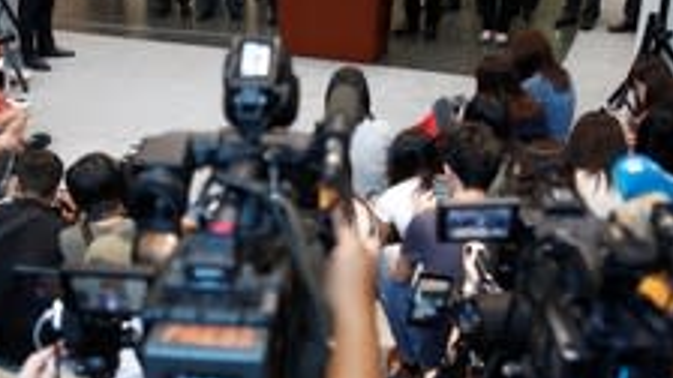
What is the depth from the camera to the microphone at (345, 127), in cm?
143.8
